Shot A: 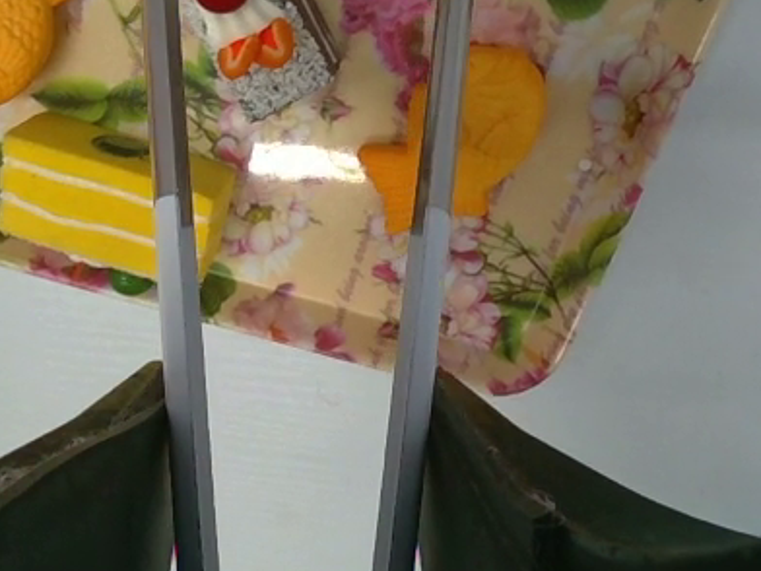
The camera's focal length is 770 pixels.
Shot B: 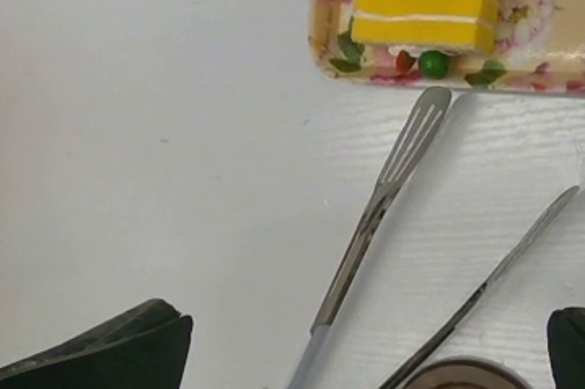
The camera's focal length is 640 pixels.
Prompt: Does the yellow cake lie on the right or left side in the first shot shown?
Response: Left

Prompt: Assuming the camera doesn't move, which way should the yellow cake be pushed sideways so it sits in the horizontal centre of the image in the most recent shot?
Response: Left

